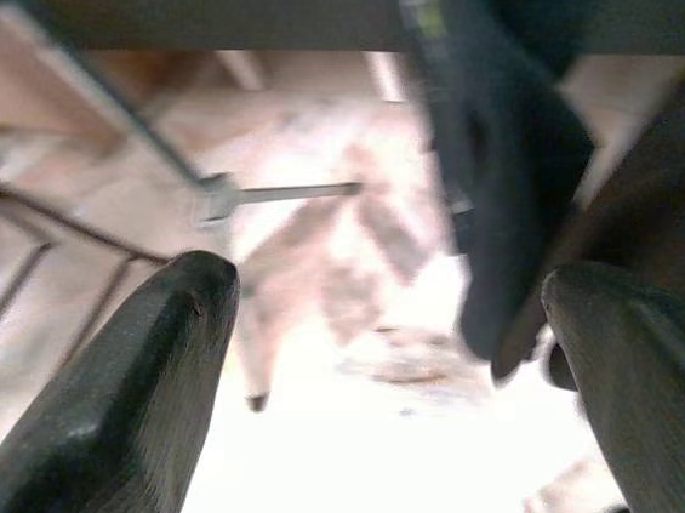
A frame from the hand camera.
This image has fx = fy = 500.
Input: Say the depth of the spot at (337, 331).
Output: The spot at (337, 331) sits about 846 mm away.
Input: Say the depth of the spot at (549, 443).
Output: The spot at (549, 443) sits about 668 mm away.
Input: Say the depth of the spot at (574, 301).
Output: The spot at (574, 301) sits about 87 mm away.
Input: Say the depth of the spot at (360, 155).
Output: The spot at (360, 155) sits about 1002 mm away.
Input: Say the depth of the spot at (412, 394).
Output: The spot at (412, 394) sits about 763 mm away.
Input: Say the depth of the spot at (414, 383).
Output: The spot at (414, 383) sits about 771 mm away.
